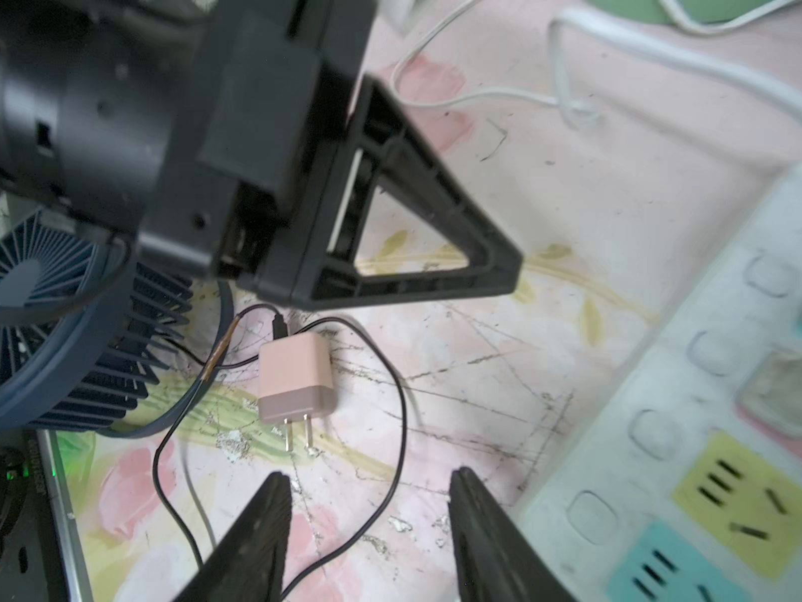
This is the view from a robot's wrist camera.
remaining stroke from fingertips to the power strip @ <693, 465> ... 35 millimetres
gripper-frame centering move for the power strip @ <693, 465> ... 136 millimetres to the right; 34 millimetres down
